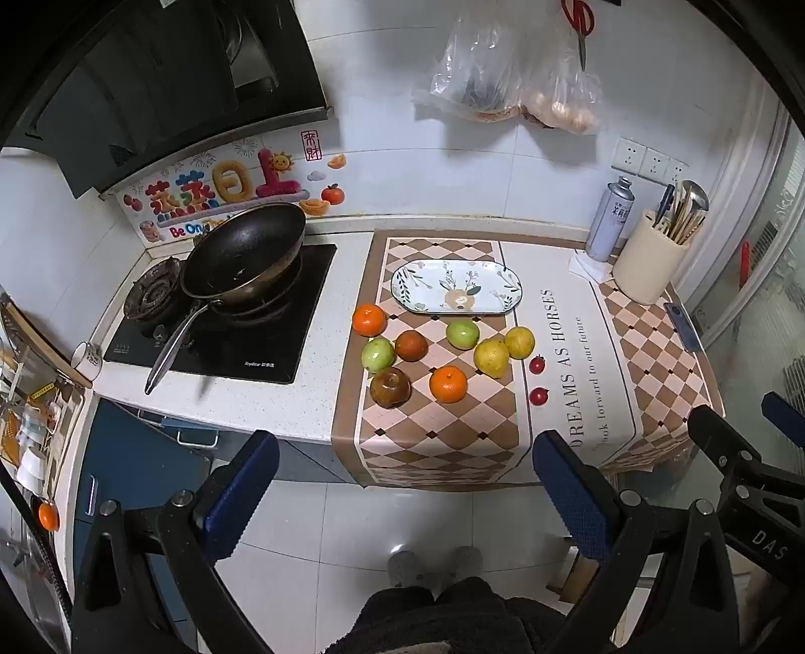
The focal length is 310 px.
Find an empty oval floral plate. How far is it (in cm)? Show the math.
Position in the image: (457, 287)
Edge pixels: (390, 287), (521, 287)
Size in pixels = 521 - 390 = 131 px
Real size ≈ 28.2 cm
Depth = focal length * real size / size in pixels = 310 * 28.2 / 131 = 66.7 cm
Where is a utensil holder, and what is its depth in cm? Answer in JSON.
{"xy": [649, 266], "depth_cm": 53.3}
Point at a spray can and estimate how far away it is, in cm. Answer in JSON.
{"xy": [609, 216], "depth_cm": 59.2}
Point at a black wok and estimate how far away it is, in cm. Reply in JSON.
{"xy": [247, 256], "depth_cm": 66.8}
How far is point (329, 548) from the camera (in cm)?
99.8
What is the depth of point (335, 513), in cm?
108.2
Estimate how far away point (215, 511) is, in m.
0.062
